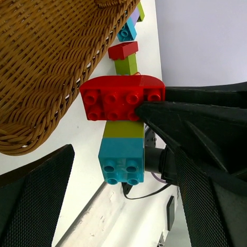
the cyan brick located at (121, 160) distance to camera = 14 cm
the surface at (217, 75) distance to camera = 61 cm
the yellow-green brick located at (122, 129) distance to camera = 16 cm
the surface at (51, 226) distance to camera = 11 cm
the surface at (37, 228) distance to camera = 10 cm
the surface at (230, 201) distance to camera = 6 cm
